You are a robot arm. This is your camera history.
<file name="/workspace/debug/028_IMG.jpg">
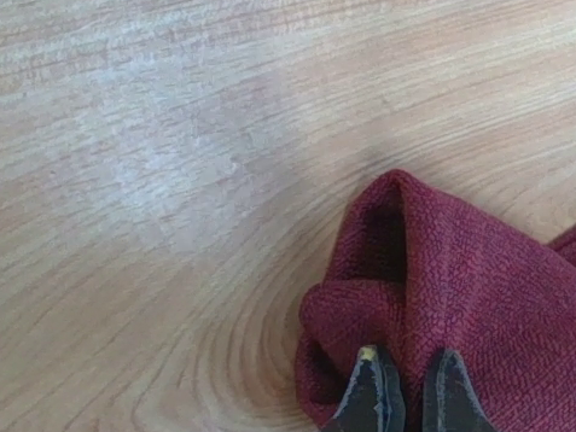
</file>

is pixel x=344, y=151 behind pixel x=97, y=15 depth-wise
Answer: yes
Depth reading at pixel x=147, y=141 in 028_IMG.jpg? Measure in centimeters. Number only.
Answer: 14.1
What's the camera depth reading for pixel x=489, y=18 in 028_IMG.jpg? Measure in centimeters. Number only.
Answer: 16.9
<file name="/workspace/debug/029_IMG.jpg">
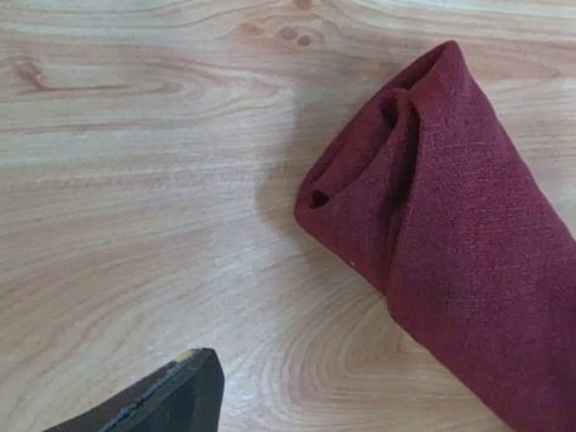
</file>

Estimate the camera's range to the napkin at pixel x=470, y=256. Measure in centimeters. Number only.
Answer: 22.9
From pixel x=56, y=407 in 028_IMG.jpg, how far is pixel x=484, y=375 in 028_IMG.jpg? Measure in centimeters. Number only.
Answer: 8.0
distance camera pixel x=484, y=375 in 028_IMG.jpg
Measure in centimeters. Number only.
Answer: 15.2
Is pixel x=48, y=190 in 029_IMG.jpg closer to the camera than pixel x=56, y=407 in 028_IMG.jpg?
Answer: no
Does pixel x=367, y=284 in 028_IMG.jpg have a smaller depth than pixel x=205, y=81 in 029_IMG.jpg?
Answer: yes
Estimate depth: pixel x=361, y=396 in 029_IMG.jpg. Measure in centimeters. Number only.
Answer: 25.4
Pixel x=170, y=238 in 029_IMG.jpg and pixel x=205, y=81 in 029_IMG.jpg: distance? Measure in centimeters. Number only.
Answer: 4.5
